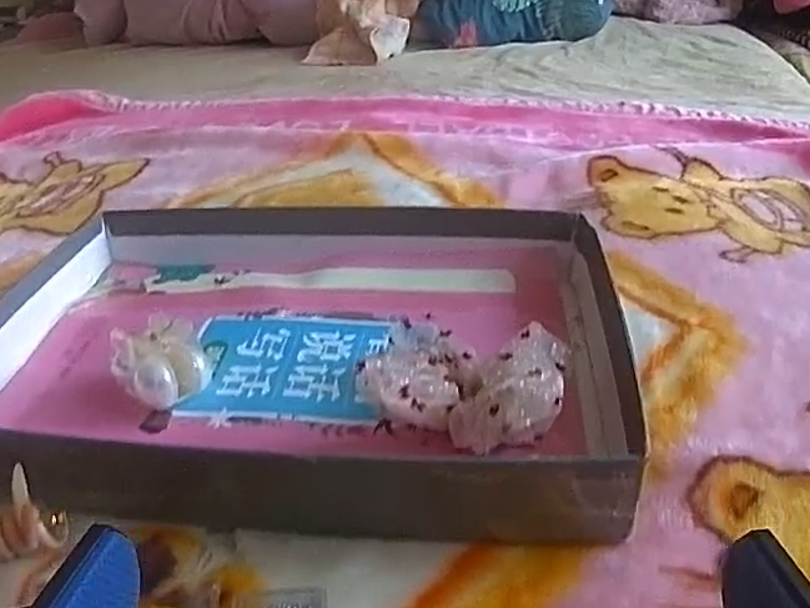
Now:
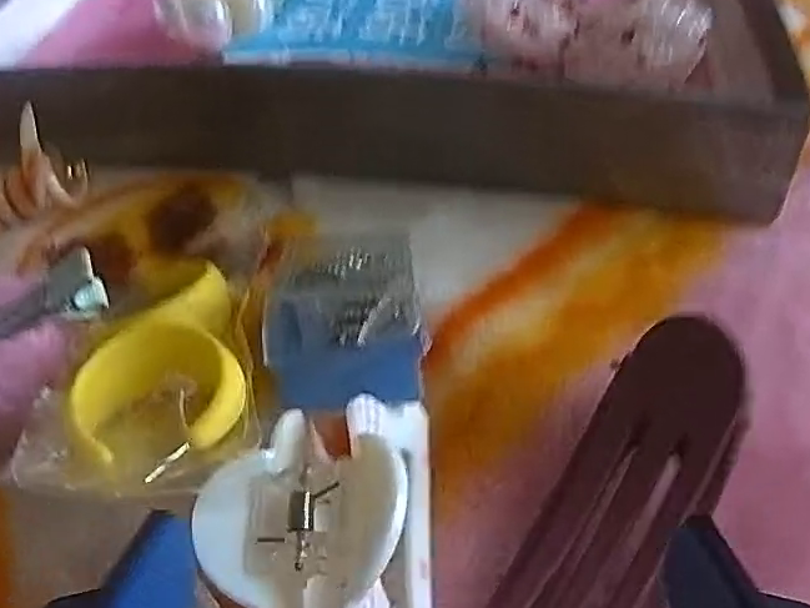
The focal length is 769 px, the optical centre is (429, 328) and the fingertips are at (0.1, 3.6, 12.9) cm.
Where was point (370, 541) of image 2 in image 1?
out of view
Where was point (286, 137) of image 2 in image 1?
[227, 502]
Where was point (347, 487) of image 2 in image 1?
out of view
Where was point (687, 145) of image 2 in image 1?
[546, 495]
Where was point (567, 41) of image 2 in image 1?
[451, 406]
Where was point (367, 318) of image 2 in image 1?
out of view
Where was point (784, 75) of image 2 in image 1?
[630, 417]
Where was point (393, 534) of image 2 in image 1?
out of view
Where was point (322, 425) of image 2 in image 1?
out of view
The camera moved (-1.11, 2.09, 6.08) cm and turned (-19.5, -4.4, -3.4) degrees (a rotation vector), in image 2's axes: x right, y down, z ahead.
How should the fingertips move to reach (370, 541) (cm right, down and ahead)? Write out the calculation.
In image 1: out of view, so can't triangulate
Depth ≈ 11.7 cm
Right of the camera = (x − centre x) × depth / focal length = (370 − 429) × 11.7 / 769 = -0.9 cm
Down from the camera = (y − centre y) × depth / focal length = (541 − 328) × 11.7 / 769 = 3.2 cm
Offset = (right, down, depth) − fingertips = (-0.9, 3.2, 11.7) − (0.1, 3.6, 12.9) = (-1.0, -0.4, -1.2) cm
Would the fingertips close on that exact spot? yes
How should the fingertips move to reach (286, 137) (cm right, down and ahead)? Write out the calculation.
In image 1: (227, 502)
Lens distortion: too large to triangulate
Depth ≈ 21.2 cm
Right of the camera ≈ -4.1 cm
Down from the camera ≈ -5.4 cm
Offset = (right, down, depth) − fingertips = (-4.1, -5.4, 21.2) − (0.1, 3.6, 12.9) = (-4.2, -9.0, 8.3) cm
Would the fingertips close on that exact spot? no
